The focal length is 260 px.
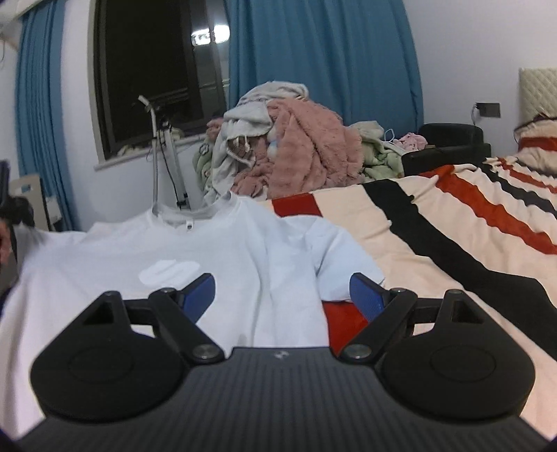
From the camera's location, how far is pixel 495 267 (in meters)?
0.258

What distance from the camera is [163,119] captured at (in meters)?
1.183

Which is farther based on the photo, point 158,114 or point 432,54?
point 432,54

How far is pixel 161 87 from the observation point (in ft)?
4.796

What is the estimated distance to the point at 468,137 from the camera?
3.942 feet

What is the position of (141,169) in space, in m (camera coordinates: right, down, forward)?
(-0.912, -0.298, 1.467)

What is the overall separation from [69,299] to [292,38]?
1.720m

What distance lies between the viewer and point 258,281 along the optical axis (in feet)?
0.985

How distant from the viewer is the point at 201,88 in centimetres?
153.1

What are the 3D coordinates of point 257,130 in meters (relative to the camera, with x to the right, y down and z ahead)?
(-0.112, -0.376, 1.095)

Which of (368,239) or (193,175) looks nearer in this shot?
(368,239)

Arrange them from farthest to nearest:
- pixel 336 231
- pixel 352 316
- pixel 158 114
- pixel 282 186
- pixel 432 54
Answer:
1. pixel 432 54
2. pixel 158 114
3. pixel 282 186
4. pixel 336 231
5. pixel 352 316

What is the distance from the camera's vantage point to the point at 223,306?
0.863 feet

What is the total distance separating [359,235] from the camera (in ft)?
1.348

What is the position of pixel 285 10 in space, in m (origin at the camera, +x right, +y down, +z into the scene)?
(0.014, -1.331, 1.293)

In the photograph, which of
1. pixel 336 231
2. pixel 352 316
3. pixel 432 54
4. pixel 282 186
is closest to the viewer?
pixel 352 316

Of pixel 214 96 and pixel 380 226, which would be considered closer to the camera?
pixel 380 226

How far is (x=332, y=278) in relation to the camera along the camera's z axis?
297 mm

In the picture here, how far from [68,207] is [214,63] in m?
1.417

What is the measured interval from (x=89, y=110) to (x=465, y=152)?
229.0cm

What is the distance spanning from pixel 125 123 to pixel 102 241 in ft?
4.727

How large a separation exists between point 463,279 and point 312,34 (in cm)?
168.6

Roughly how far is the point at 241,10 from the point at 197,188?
3.875 feet
